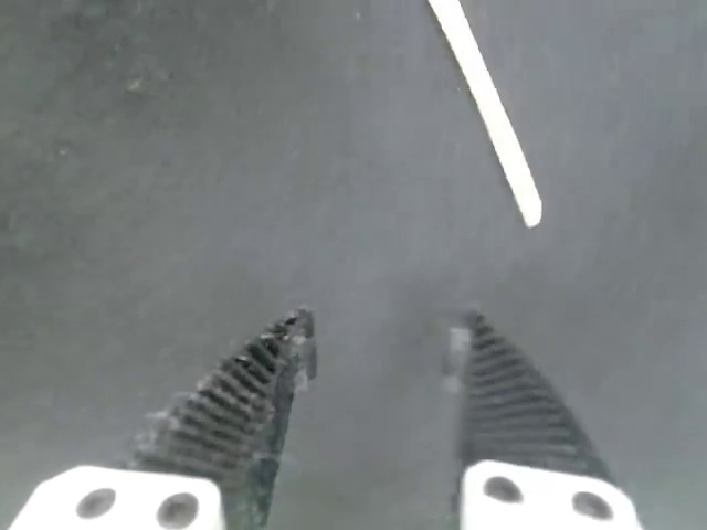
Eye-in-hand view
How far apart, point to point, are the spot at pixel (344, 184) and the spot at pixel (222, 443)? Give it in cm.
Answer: 9.5 cm
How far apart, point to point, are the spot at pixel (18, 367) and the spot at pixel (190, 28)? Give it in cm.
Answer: 13.2 cm
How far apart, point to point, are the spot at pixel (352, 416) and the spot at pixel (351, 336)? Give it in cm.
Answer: 3.8 cm
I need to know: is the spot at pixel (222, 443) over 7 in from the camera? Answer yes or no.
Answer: no
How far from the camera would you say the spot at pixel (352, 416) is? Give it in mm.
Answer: 200 mm
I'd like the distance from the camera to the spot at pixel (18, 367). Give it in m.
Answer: 0.178 m
